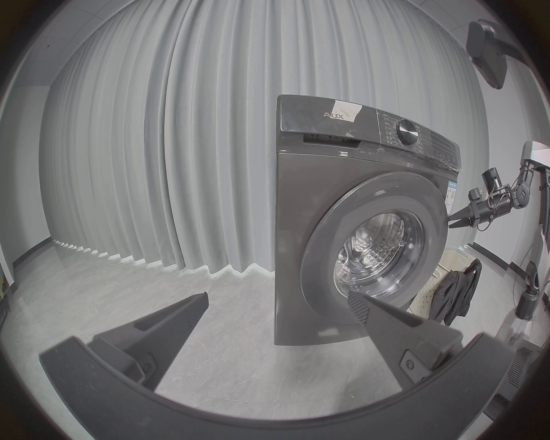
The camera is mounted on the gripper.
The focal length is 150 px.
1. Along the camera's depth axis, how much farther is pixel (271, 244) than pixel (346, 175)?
roughly 62.2 cm
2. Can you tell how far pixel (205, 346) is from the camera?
roughly 49.1 cm
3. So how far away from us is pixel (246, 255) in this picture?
roughly 97.1 cm
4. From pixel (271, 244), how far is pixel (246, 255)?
roughly 20.3 cm
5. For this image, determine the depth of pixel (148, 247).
roughly 91.8 cm
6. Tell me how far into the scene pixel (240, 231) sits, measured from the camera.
roughly 89.5 cm
